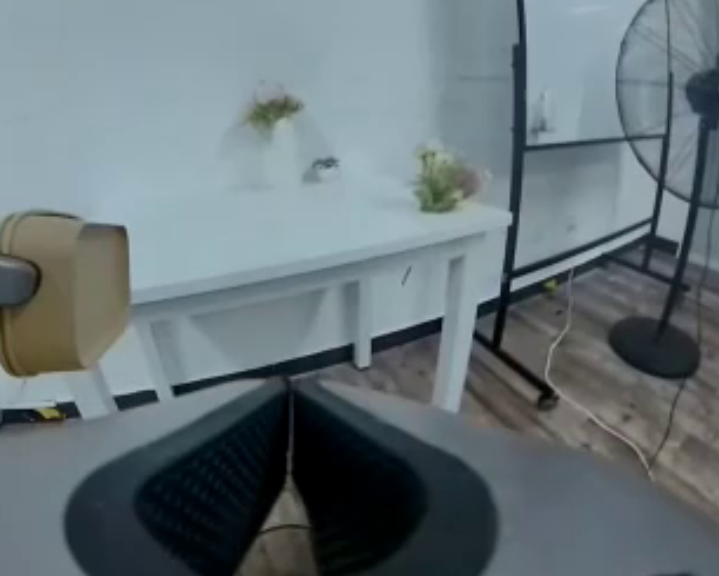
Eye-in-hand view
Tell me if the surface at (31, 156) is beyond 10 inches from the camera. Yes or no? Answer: Yes.
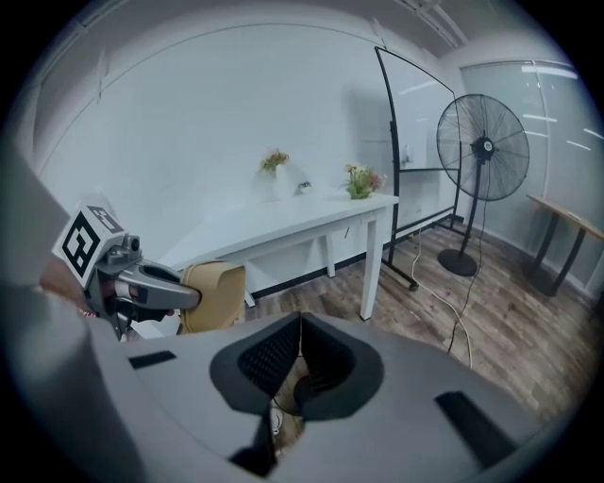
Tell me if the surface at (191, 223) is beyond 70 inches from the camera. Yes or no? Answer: No.
